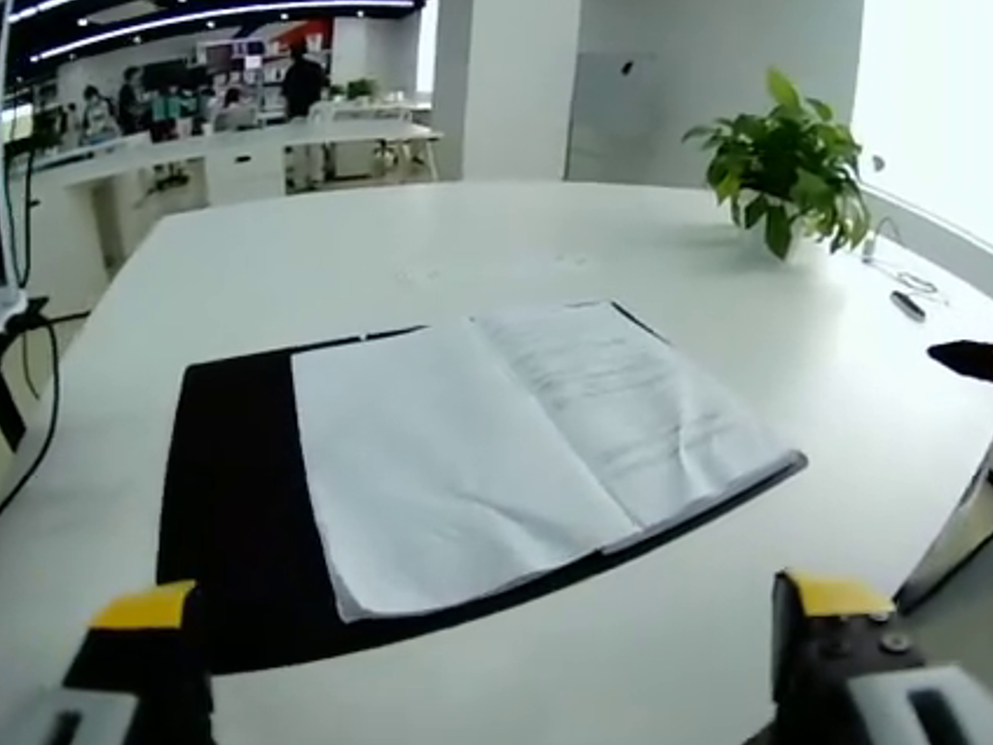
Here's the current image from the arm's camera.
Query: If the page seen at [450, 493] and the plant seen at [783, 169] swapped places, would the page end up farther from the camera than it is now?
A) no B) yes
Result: B) yes
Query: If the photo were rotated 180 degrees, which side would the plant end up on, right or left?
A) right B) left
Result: B) left
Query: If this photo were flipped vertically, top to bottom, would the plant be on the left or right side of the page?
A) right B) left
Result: A) right
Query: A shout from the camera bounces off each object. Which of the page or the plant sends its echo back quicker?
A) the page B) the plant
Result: A) the page
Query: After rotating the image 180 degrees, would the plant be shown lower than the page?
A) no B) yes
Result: B) yes
